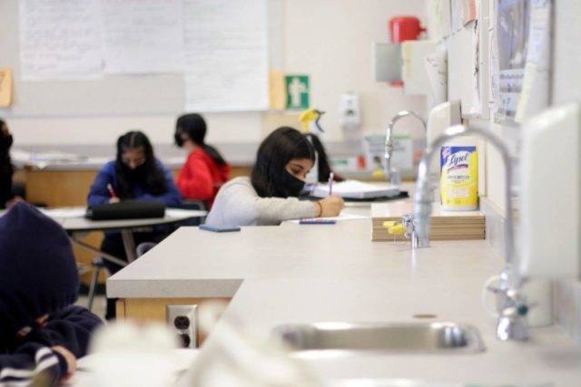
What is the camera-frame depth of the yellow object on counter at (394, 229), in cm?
421.5
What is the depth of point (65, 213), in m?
6.95
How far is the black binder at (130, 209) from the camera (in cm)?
671.0
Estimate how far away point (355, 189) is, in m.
6.38
